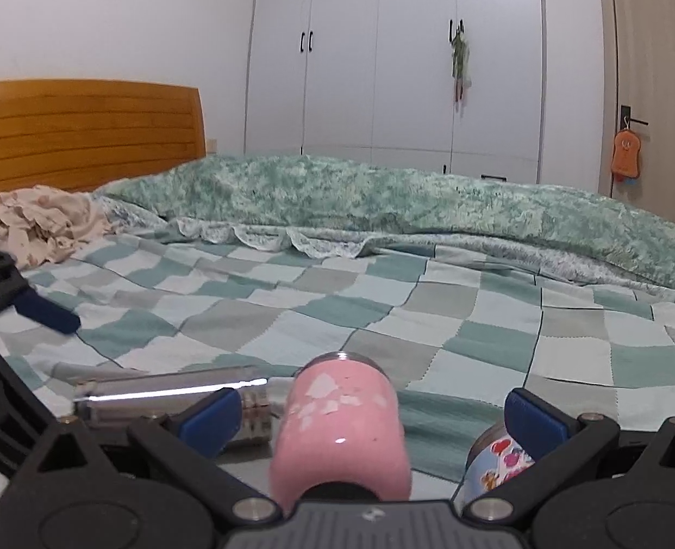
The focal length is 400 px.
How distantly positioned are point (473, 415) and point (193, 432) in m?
0.258

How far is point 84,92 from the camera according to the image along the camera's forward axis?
1.308 metres

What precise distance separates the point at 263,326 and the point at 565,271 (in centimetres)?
50.6

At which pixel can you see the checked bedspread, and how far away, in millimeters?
(429, 315), 520 millimeters

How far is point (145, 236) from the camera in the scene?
0.879 meters

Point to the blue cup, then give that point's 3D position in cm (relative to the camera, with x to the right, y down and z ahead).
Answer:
[499, 461], at (8.1, 9.5, 17.9)

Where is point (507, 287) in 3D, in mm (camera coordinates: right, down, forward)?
(260, 18, 586)

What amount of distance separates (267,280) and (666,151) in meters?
1.810

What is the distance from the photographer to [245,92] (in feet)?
7.469

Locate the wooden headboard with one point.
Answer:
(69, 130)

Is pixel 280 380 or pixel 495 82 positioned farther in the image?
pixel 495 82

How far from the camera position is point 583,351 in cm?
40.1

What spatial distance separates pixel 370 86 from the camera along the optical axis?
192.5 cm

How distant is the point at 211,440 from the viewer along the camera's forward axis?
0.108m

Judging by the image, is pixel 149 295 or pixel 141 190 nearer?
pixel 149 295

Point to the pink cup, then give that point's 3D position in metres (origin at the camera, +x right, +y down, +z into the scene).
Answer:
(341, 435), at (0.001, 0.081, 0.195)

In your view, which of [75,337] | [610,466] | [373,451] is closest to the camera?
[610,466]

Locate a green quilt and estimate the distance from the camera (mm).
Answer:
[429,206], 806 mm

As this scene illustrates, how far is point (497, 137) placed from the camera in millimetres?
1699

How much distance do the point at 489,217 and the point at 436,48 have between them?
55.67 inches

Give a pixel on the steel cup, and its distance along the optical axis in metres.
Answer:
[172, 393], 0.263 metres

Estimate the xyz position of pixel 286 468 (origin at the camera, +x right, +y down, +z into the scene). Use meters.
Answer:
(-0.028, 0.100, 0.193)

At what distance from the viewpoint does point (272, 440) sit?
28.8 cm
